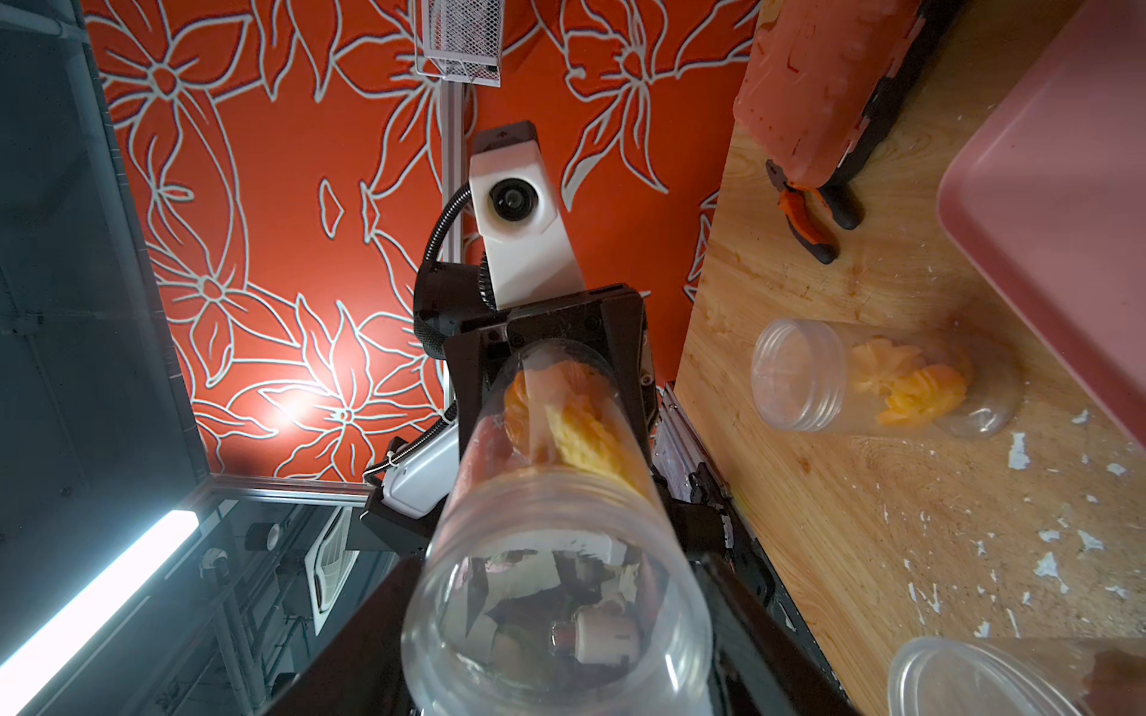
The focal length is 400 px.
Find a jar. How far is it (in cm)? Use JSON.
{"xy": [849, 379], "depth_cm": 21.6}
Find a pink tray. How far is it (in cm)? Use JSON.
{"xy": [1032, 175], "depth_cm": 22.4}
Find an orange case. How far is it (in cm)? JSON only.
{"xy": [833, 46], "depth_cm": 31.2}
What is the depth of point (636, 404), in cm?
15.8
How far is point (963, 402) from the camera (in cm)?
24.3
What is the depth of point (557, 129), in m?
0.63
